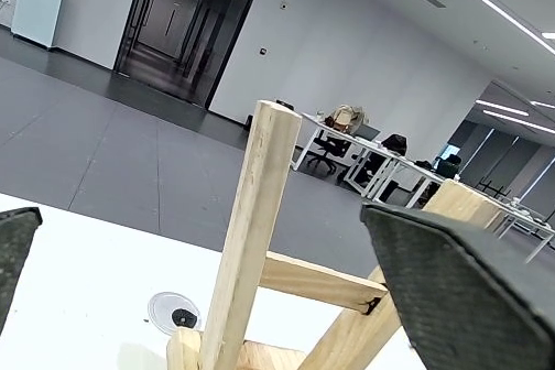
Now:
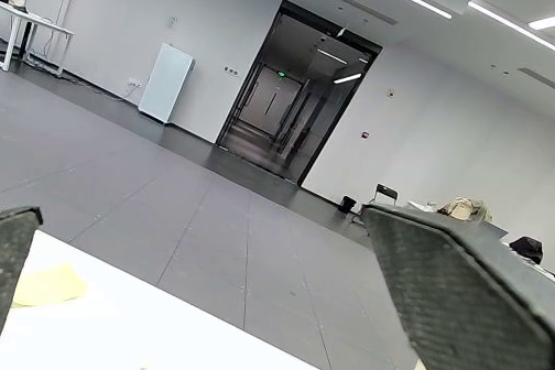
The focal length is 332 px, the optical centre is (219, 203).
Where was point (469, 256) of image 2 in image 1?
on the gripper
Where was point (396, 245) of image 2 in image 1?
on the gripper
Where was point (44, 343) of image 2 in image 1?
out of view
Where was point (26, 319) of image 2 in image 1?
out of view
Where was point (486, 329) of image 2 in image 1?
on the gripper
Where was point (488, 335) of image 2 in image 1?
on the gripper
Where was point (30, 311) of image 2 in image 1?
out of view
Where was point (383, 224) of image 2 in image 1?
on the gripper
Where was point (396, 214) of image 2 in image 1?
on the gripper
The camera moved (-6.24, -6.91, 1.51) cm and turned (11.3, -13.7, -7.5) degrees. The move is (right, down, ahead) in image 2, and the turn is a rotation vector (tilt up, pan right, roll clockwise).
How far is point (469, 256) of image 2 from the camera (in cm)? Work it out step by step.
Match in image 1: it moves with the camera, so can't triangulate
Depth by eye ~ 6.0 cm
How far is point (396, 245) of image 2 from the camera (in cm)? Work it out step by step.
Match in image 1: it moves with the camera, so can't triangulate
Depth by eye ~ 8.1 cm
